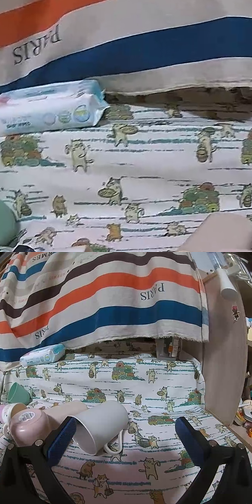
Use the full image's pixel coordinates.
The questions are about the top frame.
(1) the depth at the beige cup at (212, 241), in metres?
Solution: 0.224
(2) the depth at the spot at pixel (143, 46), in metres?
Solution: 0.432
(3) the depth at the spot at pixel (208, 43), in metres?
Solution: 0.392
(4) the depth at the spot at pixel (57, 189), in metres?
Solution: 0.405
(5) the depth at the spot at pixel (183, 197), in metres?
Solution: 0.425
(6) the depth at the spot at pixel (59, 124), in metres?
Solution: 0.396
